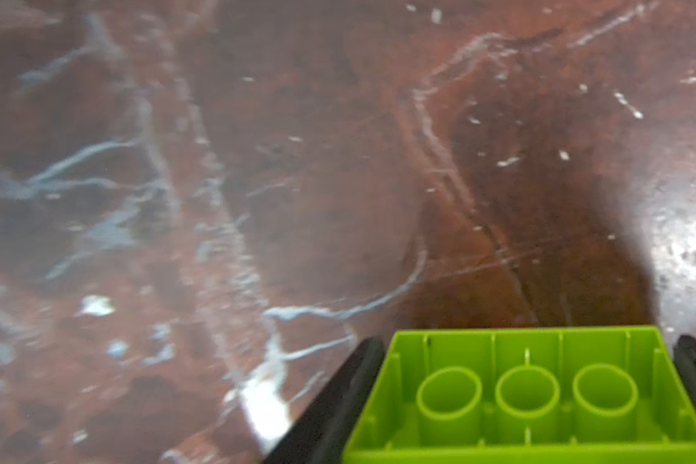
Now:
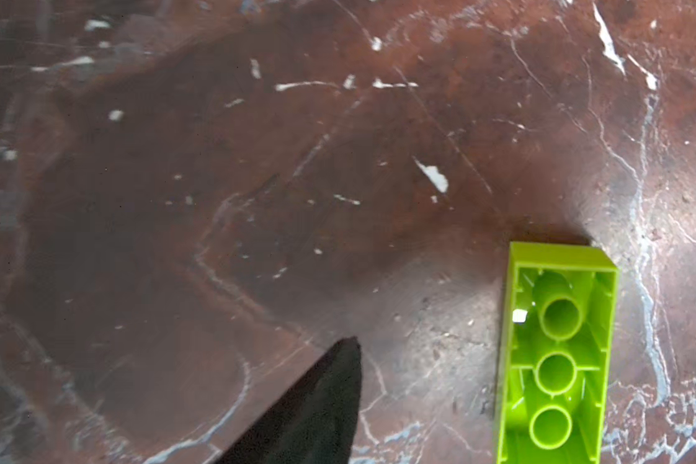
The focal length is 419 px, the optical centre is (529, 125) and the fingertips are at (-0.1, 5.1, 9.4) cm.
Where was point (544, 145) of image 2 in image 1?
out of view
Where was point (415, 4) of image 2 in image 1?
out of view
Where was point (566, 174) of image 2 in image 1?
out of view
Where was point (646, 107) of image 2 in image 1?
out of view
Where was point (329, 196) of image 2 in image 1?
[609, 91]
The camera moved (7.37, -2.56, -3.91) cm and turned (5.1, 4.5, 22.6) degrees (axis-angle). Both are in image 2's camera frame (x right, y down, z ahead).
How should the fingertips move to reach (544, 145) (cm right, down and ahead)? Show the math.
Match in image 1: out of view, so can't triangulate
Depth ≈ 14.5 cm
Right of the camera = (x - centre x) · depth / focal length = (544 - 529) · 14.5 / 419 = 0.5 cm
Down from the camera = (y - centre y) · depth / focal length = (145 - 125) · 14.5 / 419 = 0.7 cm
Offset = (right, down, depth) - fingertips = (0.5, 0.7, 14.5) - (-0.1, 5.1, 9.4) = (0.6, -4.4, 5.1) cm
Between the fingers? no
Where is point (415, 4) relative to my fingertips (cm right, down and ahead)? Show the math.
Match in image 1: out of view, so can't triangulate
Depth ≈ 13.7 cm
Right of the camera ≈ -3.7 cm
Down from the camera ≈ -3.7 cm
Offset = (right, down, depth) - fingertips = (-3.7, -3.7, 13.7) - (-0.1, 5.1, 9.4) = (-3.6, -8.8, 4.3) cm
Between the fingers? no
